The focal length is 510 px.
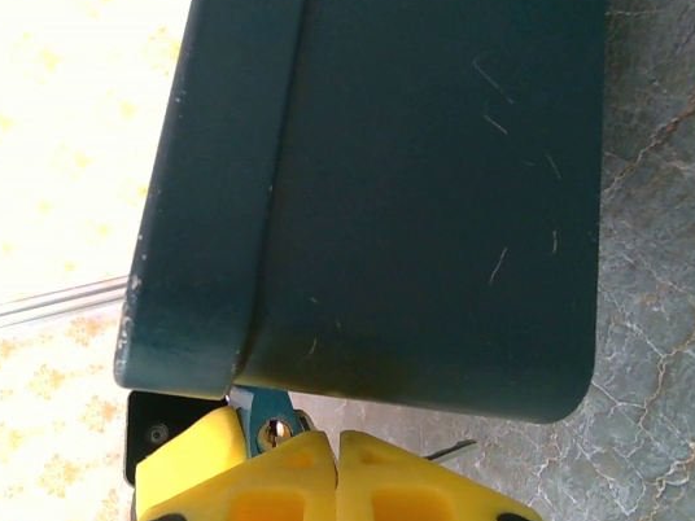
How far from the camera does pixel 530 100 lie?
0.300 feet

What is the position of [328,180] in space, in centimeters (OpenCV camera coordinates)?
(-0.3, -1.2, 7.7)

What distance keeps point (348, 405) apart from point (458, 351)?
29.4 cm

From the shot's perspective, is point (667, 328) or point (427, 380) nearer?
point (427, 380)

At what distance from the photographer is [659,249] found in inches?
4.78

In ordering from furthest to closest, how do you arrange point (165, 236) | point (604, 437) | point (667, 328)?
point (604, 437) > point (667, 328) > point (165, 236)

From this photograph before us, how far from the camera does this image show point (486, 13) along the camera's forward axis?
0.091m

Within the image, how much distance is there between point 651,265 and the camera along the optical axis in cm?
12.4

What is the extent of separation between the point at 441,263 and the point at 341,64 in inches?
1.40

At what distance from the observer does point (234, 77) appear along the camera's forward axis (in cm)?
7.3

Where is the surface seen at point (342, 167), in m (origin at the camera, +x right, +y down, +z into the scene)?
(-0.001, -0.014, 0.079)

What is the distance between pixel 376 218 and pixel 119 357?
1.65 inches

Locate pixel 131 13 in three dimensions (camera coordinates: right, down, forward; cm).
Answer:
(-20.9, -23.9, 48.6)

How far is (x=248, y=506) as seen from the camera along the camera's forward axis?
7.2 cm

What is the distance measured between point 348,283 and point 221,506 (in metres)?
0.035

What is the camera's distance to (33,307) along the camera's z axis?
77.8 cm

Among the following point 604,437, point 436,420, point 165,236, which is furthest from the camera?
point 436,420

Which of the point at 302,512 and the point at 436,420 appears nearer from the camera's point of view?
the point at 302,512

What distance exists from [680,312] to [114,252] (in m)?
0.785

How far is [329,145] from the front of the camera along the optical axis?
7.8cm

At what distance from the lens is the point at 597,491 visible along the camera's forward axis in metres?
0.157

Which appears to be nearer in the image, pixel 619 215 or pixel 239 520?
pixel 239 520

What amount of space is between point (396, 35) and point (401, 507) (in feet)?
0.243
